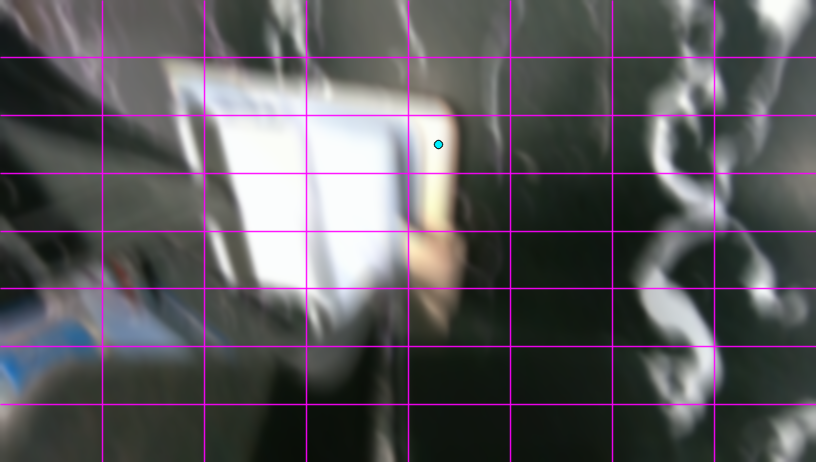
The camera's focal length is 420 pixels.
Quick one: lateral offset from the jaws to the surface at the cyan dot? 1.7 centimeters right
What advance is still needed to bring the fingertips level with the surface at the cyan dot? 2.0 centimeters
